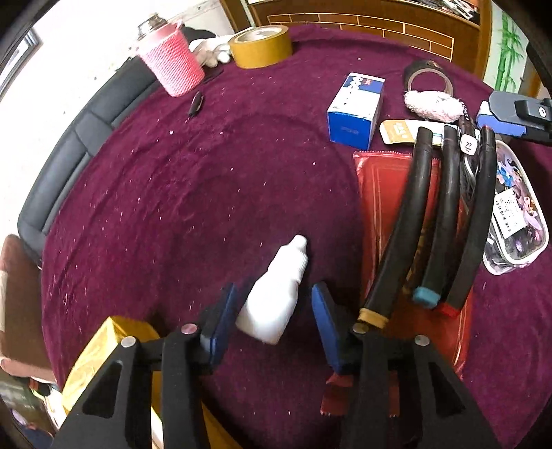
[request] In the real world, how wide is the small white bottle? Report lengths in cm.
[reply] 2.3
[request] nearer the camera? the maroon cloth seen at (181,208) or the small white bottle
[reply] small white bottle
